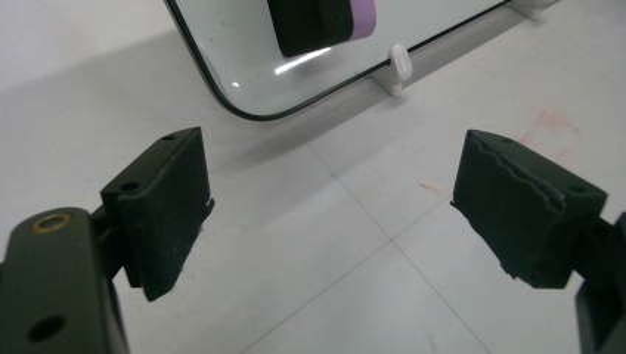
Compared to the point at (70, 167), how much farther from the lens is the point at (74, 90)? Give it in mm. 32mm farther.
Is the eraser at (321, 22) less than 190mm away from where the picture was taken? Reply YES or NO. YES
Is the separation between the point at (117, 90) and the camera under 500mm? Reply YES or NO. YES
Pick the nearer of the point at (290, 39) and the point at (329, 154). It looks like the point at (290, 39) is nearer.
